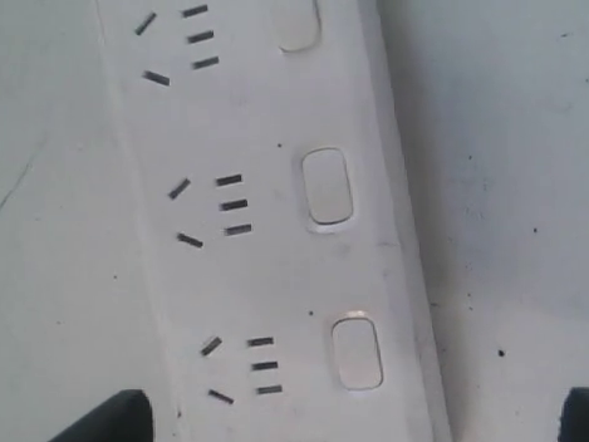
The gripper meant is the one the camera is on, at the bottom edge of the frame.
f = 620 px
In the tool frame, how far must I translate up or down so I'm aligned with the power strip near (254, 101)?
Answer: 0.057m up
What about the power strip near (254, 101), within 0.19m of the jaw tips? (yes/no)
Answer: yes
